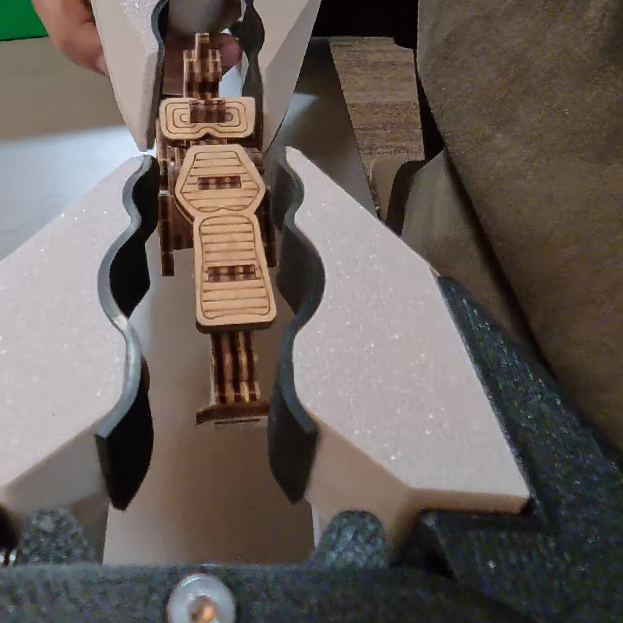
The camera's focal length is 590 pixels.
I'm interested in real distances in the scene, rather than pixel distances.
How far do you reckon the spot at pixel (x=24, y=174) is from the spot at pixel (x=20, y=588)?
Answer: 28.3 centimeters.
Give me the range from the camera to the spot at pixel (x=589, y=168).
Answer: 15.3 centimeters.
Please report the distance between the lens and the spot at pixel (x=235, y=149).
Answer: 13.2 centimeters.
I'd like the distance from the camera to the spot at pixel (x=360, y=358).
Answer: 8.4 centimeters.
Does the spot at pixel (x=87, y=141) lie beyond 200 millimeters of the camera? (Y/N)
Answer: Y.
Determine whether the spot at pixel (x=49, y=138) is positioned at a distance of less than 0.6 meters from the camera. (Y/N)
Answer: Y.
